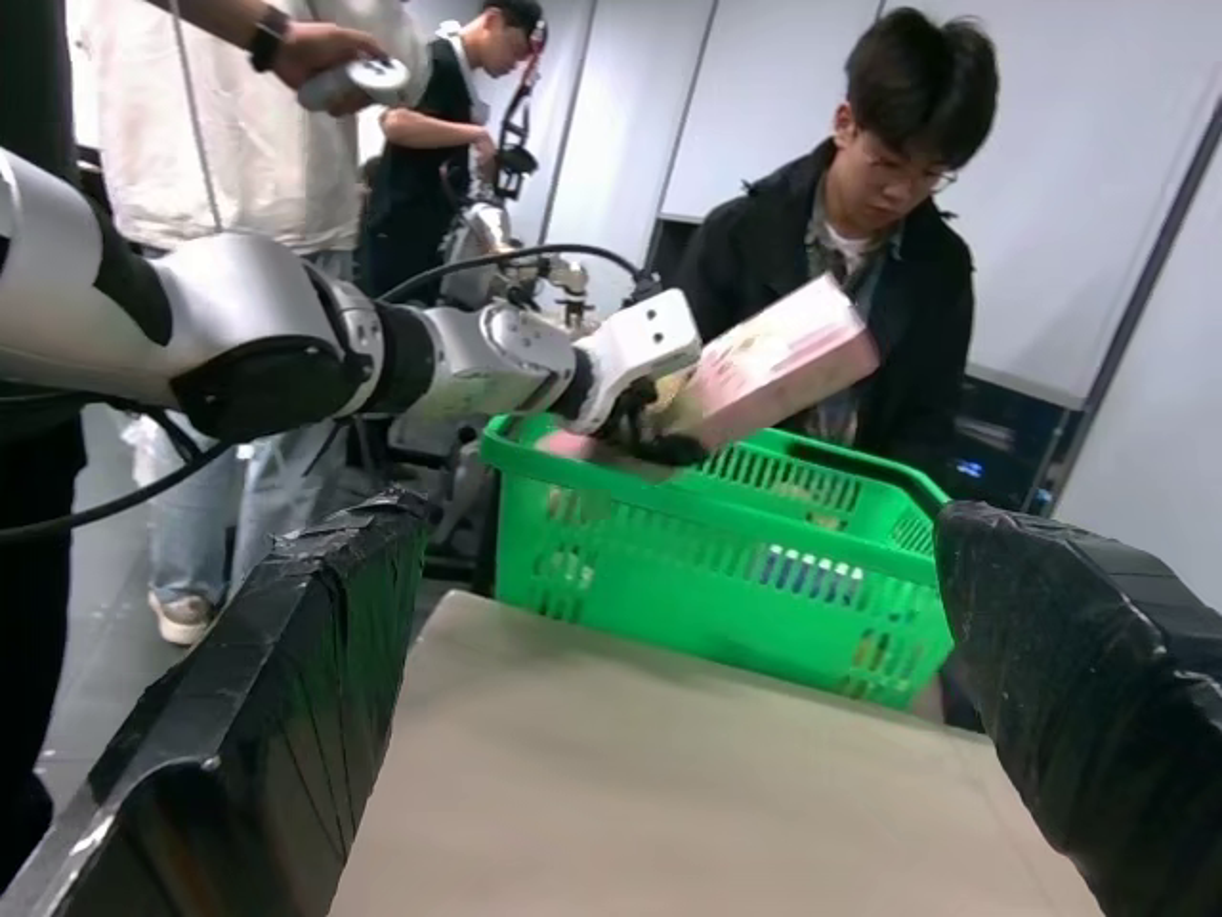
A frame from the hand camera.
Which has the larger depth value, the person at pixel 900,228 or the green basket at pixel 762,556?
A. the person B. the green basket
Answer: A.
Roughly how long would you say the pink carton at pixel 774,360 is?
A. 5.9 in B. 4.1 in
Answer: A.
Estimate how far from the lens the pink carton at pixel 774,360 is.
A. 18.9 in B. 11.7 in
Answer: A.
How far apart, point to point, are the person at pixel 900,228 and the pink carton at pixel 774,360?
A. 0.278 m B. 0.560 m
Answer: B.
